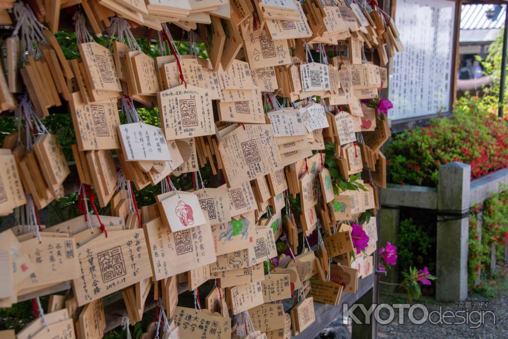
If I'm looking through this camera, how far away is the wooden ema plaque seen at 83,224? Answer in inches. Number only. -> 46.7
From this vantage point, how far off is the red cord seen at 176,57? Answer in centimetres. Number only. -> 128.5
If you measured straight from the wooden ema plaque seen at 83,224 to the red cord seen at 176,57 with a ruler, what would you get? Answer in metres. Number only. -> 0.328
